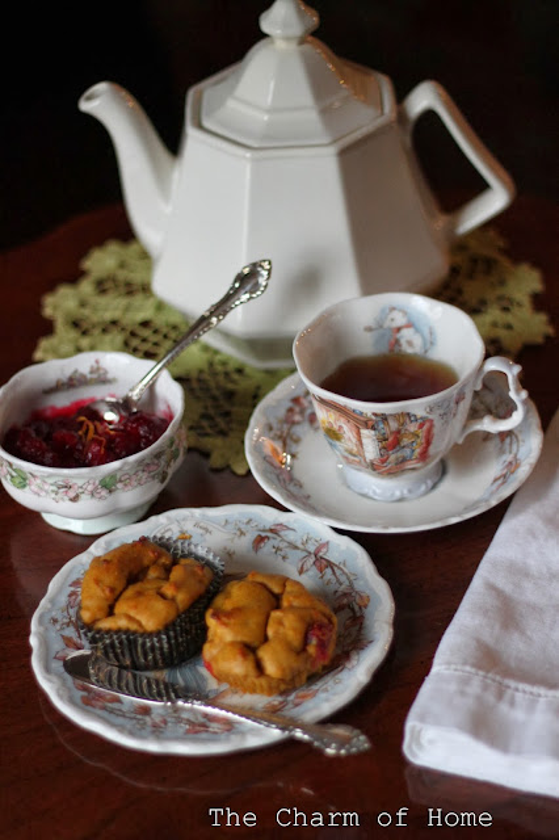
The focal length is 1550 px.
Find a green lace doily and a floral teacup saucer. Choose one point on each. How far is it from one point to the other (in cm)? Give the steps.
Green lace doily: pixel (235, 382), depth ≈ 84.4 cm
Floral teacup saucer: pixel (337, 505), depth ≈ 74.6 cm
Gap in the image plane ≈ 8.1 cm
Depth gap = 84.4 - 74.6 = 9.8 cm
Total distance = √(gap in the image plane² + depth gap²) = √(8.1² + 9.8²) = 12.7 cm
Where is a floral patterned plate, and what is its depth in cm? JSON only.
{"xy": [240, 555], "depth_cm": 70.9}
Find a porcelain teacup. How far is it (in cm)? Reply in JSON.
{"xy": [411, 421], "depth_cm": 71.3}
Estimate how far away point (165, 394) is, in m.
0.78
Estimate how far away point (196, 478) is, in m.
0.77
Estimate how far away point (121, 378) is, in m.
0.79
